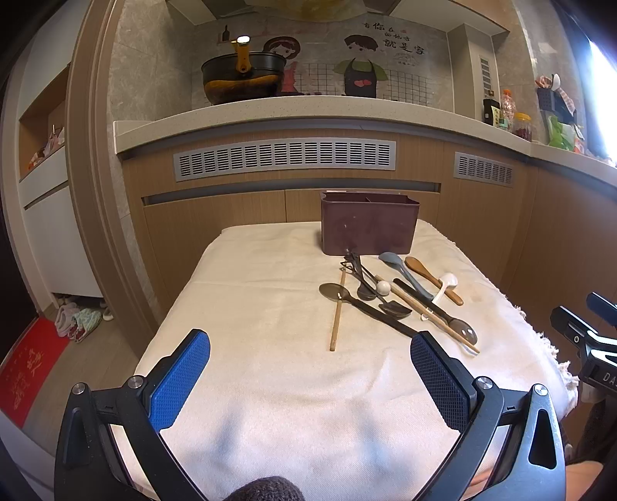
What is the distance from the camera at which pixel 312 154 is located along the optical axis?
1.792ft

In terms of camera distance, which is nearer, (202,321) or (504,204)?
(202,321)

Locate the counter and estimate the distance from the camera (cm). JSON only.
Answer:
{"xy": [308, 111], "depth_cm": 47.5}

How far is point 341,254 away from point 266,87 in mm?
623

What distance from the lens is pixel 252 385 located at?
0.21m

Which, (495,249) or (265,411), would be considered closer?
(265,411)

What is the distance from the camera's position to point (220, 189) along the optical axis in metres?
0.58

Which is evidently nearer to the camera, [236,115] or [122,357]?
[236,115]

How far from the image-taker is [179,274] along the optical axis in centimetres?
69.3

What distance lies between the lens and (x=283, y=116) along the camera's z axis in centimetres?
47.9

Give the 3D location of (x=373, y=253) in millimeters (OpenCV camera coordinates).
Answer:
(122, -14, 445)

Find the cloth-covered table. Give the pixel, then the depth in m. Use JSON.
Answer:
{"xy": [269, 385], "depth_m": 0.209}

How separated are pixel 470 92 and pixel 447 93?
0.17 meters

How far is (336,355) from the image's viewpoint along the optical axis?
24.2 centimetres

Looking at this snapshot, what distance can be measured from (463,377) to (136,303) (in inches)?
32.23

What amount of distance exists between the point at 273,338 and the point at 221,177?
1.531 ft

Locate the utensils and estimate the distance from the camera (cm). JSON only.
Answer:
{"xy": [395, 310], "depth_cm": 30.1}

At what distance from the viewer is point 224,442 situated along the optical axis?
0.15 m

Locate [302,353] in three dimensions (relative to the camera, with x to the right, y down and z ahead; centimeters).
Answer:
(-0.7, 10.1, 24.7)

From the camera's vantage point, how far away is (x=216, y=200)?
0.59 meters
